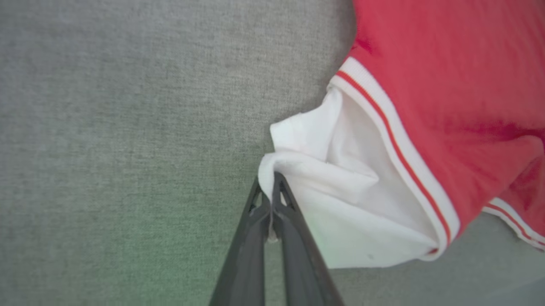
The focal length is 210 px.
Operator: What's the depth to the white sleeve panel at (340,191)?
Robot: 4.2 in.
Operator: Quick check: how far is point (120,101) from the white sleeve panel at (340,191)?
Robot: 4.5 in.
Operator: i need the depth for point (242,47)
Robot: 4.4 in.
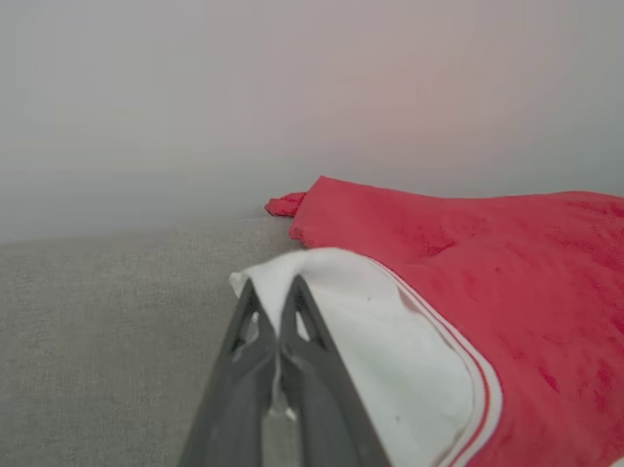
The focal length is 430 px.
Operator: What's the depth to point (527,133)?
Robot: 19.1 in.
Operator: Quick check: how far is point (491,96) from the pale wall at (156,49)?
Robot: 12.6 in.
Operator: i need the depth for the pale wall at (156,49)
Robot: 13.1 in.
